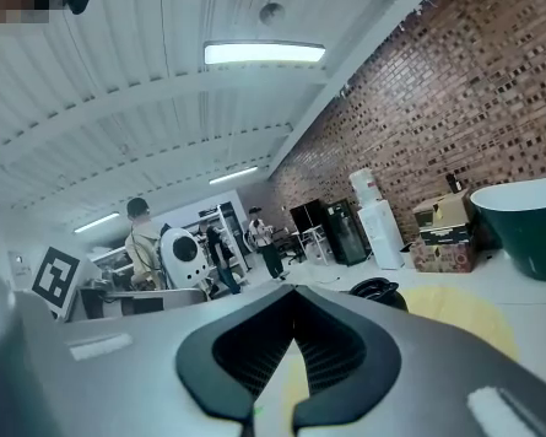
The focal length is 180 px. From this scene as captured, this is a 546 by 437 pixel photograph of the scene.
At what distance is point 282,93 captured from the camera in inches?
98.65

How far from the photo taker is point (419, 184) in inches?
65.61

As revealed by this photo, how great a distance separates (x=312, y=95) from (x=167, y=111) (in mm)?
2188

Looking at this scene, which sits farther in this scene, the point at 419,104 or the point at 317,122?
the point at 317,122

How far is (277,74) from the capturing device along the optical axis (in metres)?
1.955

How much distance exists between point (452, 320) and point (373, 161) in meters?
2.246

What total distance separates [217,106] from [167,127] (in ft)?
2.567

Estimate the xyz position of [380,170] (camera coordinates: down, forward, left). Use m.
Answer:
(-0.610, 2.070, -1.373)

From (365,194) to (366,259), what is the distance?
3.971 feet

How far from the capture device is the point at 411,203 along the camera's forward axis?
1839mm

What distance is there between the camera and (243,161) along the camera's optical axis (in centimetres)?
473.6

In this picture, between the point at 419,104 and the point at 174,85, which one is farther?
the point at 174,85

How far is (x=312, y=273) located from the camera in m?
3.321

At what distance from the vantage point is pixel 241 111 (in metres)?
2.616

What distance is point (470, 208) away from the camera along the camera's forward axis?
1.060 meters

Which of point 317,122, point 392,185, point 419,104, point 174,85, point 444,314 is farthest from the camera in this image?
point 317,122

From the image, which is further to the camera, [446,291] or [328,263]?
[328,263]

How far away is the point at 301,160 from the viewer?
12.060 ft

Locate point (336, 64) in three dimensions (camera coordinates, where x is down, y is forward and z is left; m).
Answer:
(-2.096, 1.937, -0.819)

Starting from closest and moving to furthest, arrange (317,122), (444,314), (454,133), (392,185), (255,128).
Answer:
(444,314)
(454,133)
(392,185)
(317,122)
(255,128)

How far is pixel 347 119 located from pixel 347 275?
2232 millimetres

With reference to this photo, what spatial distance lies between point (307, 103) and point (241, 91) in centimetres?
123.3

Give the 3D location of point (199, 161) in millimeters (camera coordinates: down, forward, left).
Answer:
(-1195, 3791, 1600)
